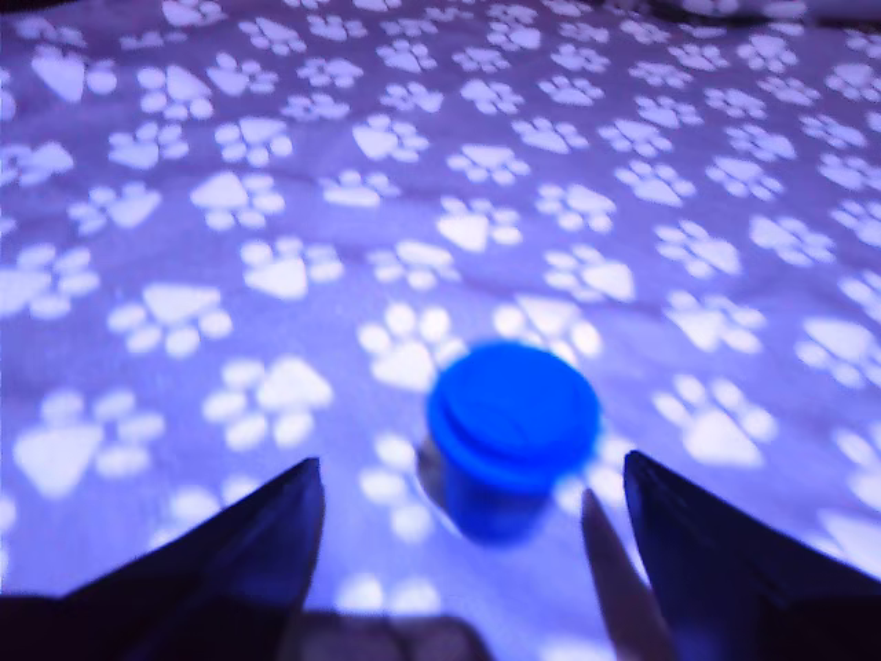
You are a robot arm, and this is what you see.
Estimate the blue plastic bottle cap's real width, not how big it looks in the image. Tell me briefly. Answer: The real-world width of the blue plastic bottle cap is close to 1.3 inches.
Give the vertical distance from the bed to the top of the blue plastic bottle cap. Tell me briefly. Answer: The top of the blue plastic bottle cap is 1.5 inches above the bed.
